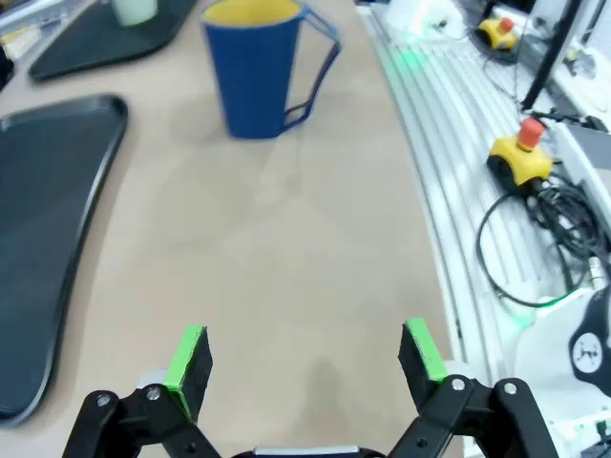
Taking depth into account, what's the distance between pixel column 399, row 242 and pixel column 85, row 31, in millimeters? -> Roughly 605mm.
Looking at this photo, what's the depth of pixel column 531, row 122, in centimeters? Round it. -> Roughly 41cm.
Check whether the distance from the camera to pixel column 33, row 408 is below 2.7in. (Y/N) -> N.
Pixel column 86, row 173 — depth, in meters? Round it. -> Roughly 0.27m.
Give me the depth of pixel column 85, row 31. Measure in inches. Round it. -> Roughly 17in.
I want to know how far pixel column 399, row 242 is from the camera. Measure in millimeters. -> Roughly 256mm.
